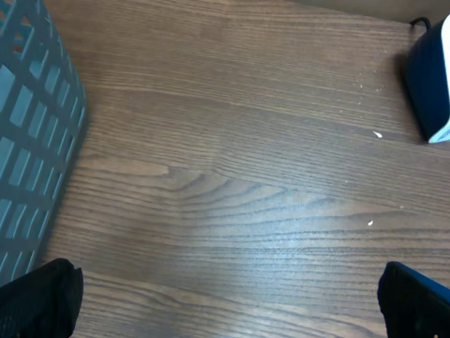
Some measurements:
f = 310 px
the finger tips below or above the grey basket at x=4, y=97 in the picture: below
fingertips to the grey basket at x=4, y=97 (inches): 7
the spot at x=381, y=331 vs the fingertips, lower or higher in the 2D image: lower
